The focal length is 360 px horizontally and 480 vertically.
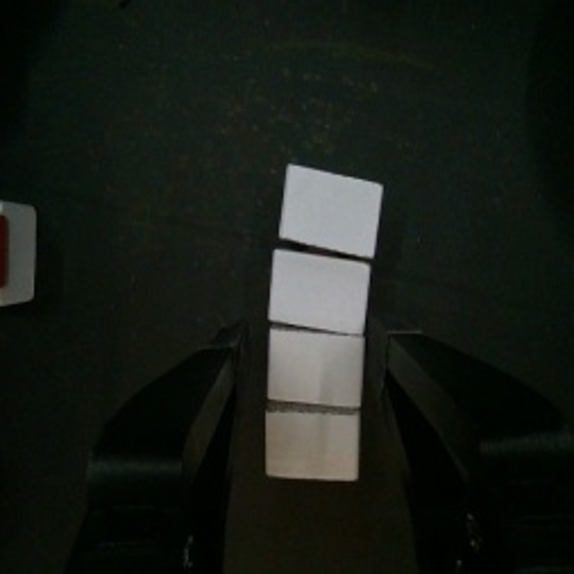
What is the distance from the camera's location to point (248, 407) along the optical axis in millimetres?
194

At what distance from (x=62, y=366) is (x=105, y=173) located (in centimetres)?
8.8

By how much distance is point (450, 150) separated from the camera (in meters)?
0.17

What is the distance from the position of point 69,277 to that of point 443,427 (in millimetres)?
204

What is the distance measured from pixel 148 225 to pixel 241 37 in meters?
0.09

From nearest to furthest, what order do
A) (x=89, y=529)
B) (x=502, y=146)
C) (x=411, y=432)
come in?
(x=89, y=529), (x=411, y=432), (x=502, y=146)

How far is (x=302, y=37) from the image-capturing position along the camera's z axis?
0.585 feet

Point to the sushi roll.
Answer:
(318, 339)

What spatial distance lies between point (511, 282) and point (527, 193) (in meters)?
0.03

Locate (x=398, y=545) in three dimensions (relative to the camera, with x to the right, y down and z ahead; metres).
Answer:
(0.059, 0.102, 0.186)

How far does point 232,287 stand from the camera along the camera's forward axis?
0.19 m

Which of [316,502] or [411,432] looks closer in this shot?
[411,432]

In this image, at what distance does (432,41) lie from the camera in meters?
0.17

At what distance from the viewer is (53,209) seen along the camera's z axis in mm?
202

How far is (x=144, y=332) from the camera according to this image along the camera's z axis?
0.20 meters

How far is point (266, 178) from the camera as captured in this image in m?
0.18

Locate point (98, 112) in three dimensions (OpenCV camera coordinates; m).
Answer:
(-0.104, -0.072, 0.196)

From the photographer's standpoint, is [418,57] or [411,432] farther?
[418,57]
